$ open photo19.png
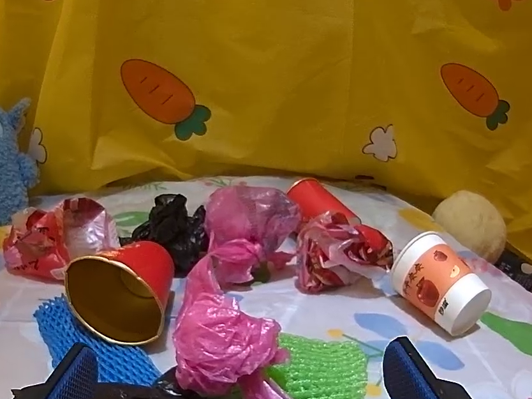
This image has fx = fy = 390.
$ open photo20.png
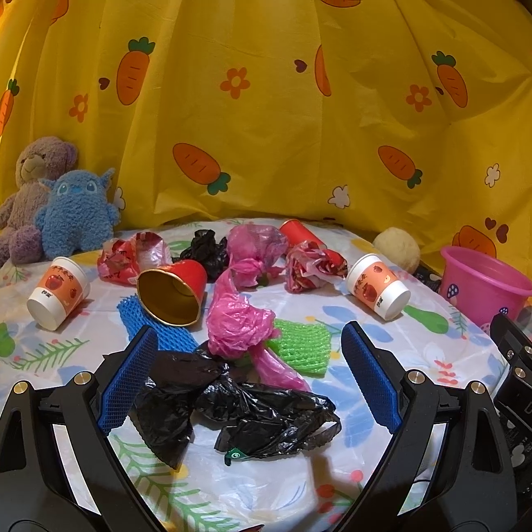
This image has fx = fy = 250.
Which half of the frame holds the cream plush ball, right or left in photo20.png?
Right
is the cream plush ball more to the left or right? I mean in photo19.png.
Right
